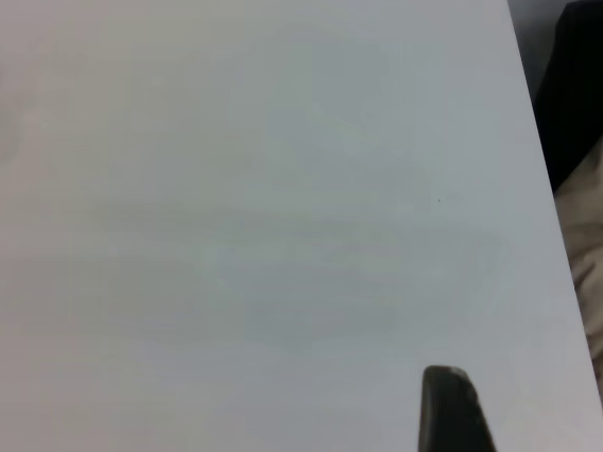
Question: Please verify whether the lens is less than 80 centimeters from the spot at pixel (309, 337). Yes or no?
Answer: Yes.

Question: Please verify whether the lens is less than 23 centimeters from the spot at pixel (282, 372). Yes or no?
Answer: No.

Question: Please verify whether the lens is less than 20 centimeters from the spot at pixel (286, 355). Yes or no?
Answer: No.

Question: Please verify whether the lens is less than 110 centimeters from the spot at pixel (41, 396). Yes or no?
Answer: Yes.

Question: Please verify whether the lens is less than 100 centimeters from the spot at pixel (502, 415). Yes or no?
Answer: Yes.

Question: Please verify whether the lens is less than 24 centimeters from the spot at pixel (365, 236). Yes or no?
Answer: No.

